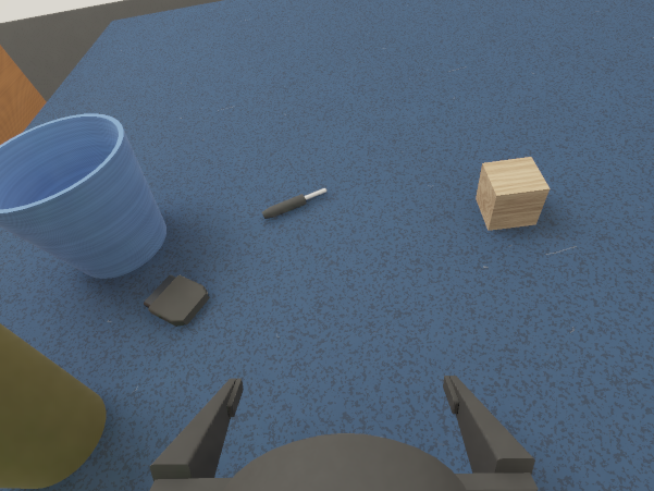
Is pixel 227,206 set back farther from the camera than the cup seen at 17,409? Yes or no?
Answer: yes
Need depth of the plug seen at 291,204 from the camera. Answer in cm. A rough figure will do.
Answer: 28 centimetres or so.
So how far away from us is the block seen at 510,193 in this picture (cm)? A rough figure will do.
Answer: Approximately 21 centimetres.
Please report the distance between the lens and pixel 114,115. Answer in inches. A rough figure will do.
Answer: Its depth is about 17 inches.
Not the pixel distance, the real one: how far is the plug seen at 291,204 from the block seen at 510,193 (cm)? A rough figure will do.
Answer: Roughly 15 centimetres in a straight line.
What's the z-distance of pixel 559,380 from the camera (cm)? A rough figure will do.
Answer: Somewhere near 17 centimetres.
